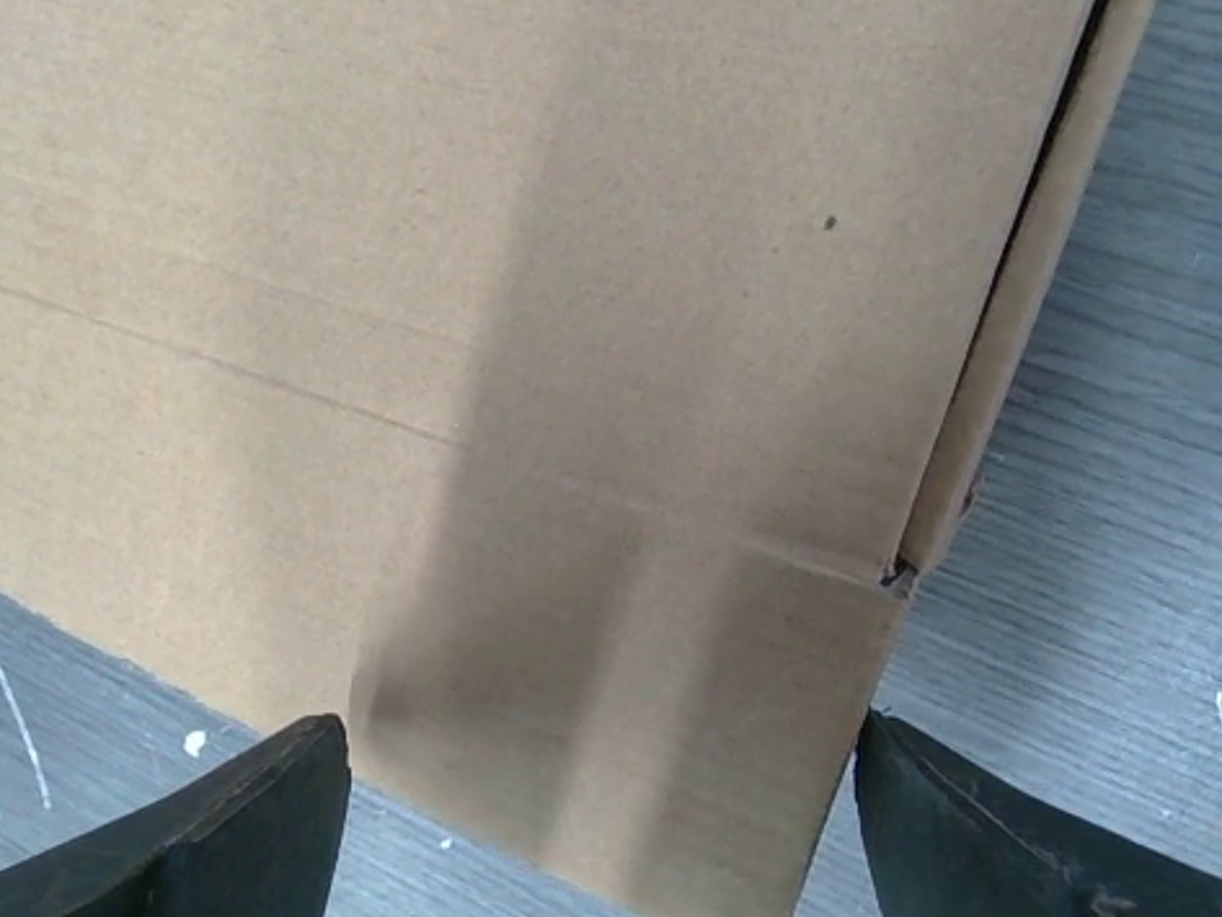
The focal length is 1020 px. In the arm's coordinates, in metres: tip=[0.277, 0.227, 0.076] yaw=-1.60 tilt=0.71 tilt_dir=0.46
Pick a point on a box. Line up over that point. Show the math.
Box: pixel (492, 365)
Where the gripper would land: (591, 730)
Offset right in the picture ≈ -0.012 m
Offset up in the picture ≈ 0.052 m
Picture right, in the arm's axes = (cos(yaw), sin(yaw)) = (cos(-1.60), sin(-1.60)) = (-0.029, -1.000)
Picture up, in the arm's axes = (-sin(yaw), cos(yaw)) = (1.000, -0.029)
Move = offset right × picture right + offset up × picture up = -0.012 × (-0.029, -1.000) + 0.052 × (1.000, -0.029) = (0.052, 0.010) m
Goal = tip + move = (0.277, 0.227) + (0.052, 0.010) = (0.329, 0.237) m
Length of the move = √(0.052² + 0.010²) = 0.053 m
Already lined up (within 0.02 m)? 0.053 ≥ 0.02, so no
